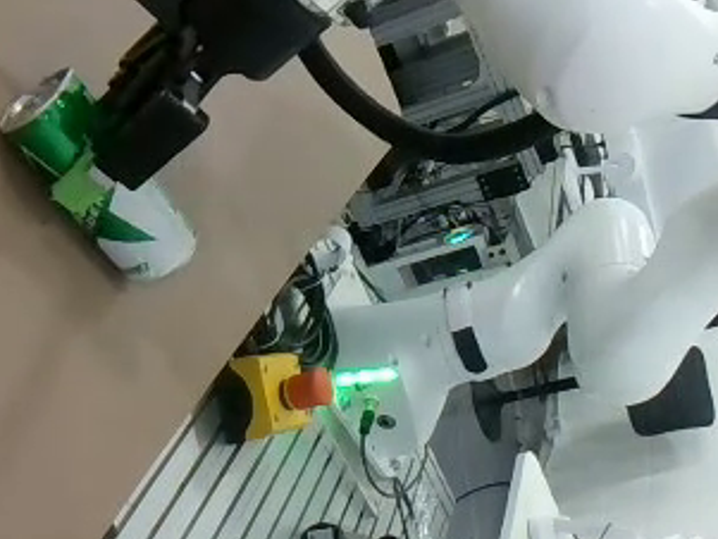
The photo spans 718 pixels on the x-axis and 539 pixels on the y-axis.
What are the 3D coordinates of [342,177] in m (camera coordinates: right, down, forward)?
(-0.017, -0.093, 0.871)

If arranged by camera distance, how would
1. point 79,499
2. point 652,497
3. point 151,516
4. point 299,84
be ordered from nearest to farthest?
1. point 79,499
2. point 151,516
3. point 299,84
4. point 652,497

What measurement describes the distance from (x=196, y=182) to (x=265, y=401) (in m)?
0.254

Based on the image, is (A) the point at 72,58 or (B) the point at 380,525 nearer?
(A) the point at 72,58

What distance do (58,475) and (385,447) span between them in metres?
0.632

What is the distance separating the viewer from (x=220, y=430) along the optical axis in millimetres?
814

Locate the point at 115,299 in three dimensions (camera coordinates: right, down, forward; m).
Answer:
(-0.150, 0.017, 0.518)

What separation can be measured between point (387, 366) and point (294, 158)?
0.972 ft

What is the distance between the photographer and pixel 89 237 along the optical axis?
1.666ft

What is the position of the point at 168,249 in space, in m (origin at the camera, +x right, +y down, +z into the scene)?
(-0.114, -0.013, 0.507)

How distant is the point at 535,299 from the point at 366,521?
0.337m

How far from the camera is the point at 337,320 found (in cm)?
103.1

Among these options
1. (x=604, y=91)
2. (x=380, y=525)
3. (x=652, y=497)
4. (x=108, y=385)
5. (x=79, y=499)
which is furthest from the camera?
(x=652, y=497)

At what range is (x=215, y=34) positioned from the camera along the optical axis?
422 millimetres

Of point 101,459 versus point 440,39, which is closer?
point 101,459

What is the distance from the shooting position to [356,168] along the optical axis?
911mm

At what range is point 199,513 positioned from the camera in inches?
29.59

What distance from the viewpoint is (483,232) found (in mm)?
3083

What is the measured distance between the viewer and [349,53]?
0.969 meters

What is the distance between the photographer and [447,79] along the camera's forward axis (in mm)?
2808

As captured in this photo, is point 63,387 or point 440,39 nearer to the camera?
point 63,387

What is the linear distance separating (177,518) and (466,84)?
6.941ft

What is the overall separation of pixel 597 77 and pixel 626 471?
3.118 meters
